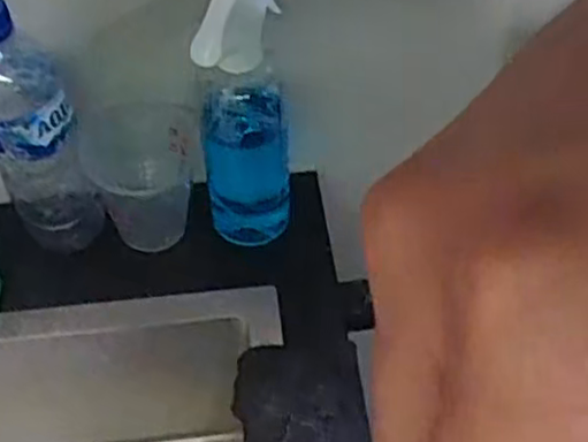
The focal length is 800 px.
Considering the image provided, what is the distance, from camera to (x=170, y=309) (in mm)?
602

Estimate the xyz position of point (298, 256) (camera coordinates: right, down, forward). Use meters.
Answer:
(0.004, 0.029, 0.658)

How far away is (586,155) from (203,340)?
53.6 centimetres

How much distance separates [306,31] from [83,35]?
155 millimetres

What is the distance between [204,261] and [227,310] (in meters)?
0.06

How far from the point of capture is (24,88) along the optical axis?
1.816 feet

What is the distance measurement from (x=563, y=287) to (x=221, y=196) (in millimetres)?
523

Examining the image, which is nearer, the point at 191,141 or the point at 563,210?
the point at 563,210

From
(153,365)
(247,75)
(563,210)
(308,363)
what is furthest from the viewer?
(153,365)

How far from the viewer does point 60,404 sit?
0.70m

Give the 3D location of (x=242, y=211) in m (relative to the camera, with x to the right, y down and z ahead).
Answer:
(-0.041, -0.008, 0.632)

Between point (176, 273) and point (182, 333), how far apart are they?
59 mm

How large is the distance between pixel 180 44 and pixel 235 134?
0.260 feet

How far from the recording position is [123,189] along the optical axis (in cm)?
61.9

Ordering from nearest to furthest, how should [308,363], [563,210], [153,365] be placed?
[563,210]
[308,363]
[153,365]

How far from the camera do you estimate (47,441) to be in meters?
0.73

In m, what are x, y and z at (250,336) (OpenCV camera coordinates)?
(-0.033, 0.086, 0.600)

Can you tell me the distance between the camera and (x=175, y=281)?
655 millimetres

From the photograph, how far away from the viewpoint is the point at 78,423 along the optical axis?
72.3 centimetres

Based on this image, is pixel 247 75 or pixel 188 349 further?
pixel 188 349

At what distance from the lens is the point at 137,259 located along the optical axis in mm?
646

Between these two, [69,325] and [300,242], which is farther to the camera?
[300,242]

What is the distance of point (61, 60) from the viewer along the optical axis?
21.95 inches
